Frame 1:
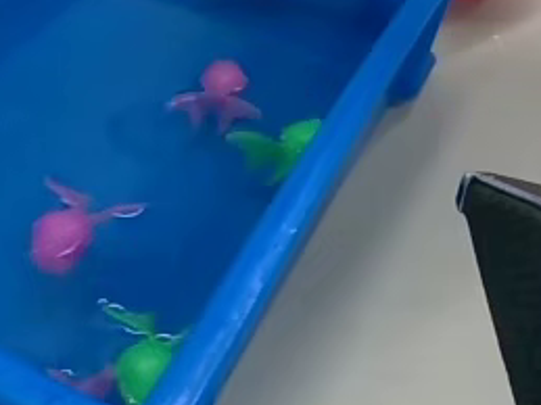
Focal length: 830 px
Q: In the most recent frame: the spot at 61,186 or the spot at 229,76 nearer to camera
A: spot at 61,186
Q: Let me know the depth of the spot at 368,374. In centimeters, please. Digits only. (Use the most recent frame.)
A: 27.8
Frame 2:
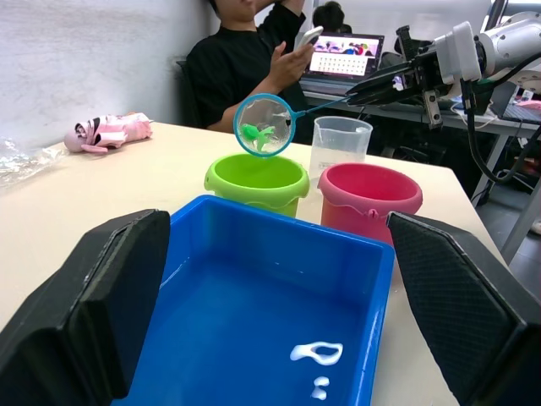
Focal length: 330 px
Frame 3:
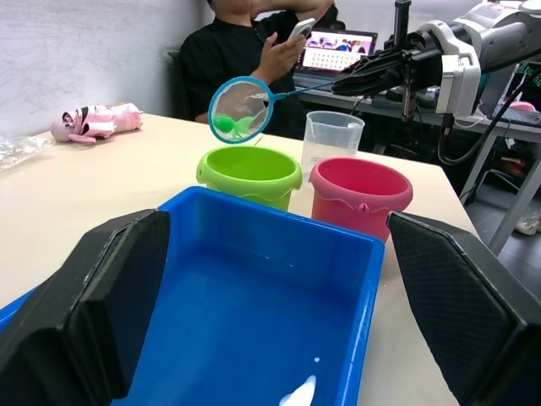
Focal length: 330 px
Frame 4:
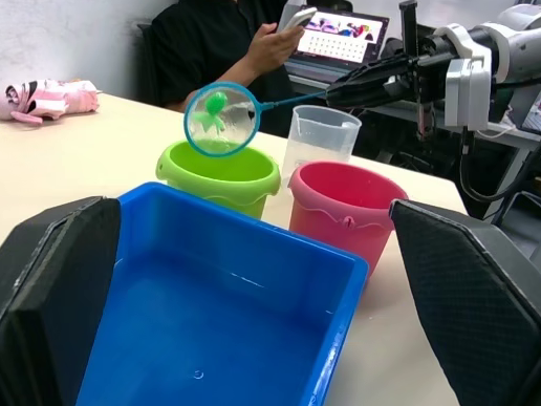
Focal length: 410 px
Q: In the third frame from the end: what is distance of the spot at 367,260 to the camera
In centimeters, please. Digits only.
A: 29.0
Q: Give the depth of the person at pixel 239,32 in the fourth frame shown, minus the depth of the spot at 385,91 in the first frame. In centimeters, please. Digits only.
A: 83.6
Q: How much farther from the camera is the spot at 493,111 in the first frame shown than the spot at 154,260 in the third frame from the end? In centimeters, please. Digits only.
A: 31.4
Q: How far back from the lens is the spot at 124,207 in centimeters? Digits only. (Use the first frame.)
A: 29.0
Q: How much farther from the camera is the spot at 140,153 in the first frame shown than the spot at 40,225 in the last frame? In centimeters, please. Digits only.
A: 24.4
